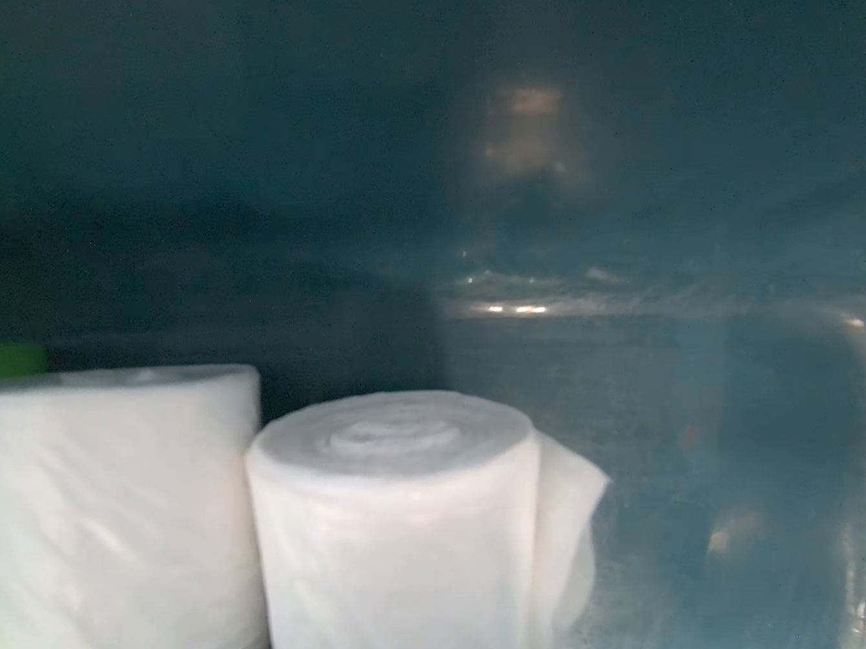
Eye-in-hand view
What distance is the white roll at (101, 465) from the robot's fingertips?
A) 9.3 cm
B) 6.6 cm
B) 6.6 cm

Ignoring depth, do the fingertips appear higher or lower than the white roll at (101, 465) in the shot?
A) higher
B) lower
B) lower

